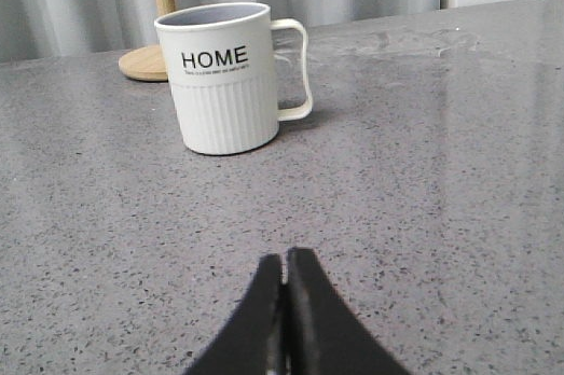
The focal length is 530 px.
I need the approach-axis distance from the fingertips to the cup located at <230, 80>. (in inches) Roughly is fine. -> 10 in
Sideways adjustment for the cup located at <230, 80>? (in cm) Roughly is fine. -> 4 cm to the left
